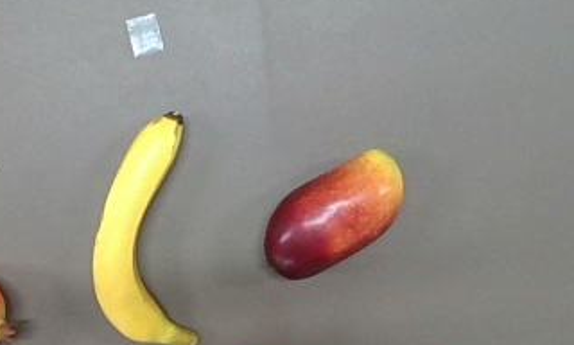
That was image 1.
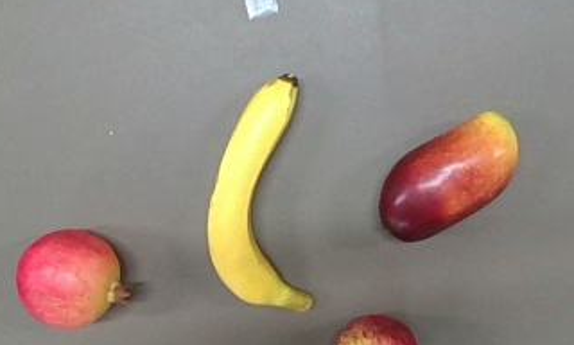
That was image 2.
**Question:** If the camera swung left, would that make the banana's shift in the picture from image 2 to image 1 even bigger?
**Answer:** no

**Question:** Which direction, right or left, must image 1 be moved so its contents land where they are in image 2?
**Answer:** right

